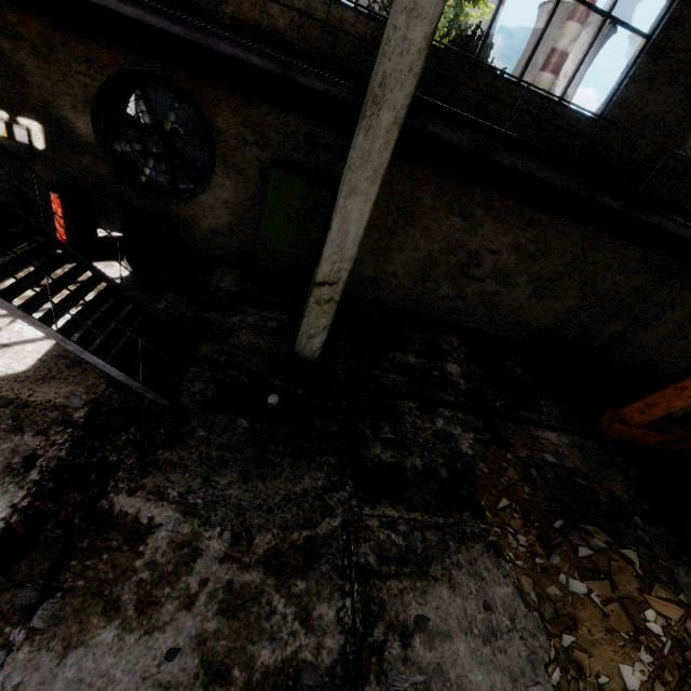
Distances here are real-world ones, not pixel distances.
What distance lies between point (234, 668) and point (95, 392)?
3.46m

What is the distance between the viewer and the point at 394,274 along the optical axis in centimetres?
851

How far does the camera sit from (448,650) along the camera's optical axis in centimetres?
344

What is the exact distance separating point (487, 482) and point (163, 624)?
443 centimetres

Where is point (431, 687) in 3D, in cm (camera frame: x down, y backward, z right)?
(314, -317, 79)

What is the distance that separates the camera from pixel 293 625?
3.21 meters

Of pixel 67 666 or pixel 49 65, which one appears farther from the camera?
pixel 49 65

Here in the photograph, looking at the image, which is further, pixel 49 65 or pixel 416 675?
pixel 49 65

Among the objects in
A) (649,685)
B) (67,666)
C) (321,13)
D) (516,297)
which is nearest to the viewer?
(67,666)

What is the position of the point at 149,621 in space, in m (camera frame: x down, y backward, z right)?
(2.33, -2.92, -1.66)

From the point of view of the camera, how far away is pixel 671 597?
394 centimetres

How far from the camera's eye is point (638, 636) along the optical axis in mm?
3678

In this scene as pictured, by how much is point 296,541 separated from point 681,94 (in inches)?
397

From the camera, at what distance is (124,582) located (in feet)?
10.1

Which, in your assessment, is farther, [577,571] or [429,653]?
[577,571]

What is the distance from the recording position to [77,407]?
4.18 meters

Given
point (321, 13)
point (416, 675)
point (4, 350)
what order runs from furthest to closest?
point (321, 13)
point (4, 350)
point (416, 675)

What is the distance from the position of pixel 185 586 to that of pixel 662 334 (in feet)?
42.1

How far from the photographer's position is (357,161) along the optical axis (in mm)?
4281

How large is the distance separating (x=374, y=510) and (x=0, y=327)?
561 cm

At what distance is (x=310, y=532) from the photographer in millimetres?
3904

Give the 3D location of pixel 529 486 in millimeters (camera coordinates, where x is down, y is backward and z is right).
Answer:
(2210, -5418, 2887)

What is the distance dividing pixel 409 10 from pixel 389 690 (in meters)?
6.45
